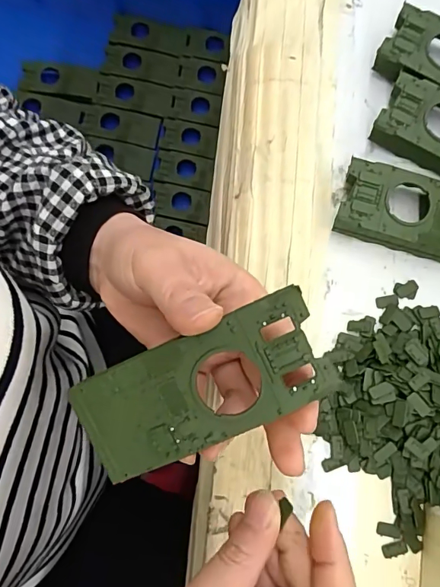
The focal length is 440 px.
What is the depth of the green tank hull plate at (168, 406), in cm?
17.7
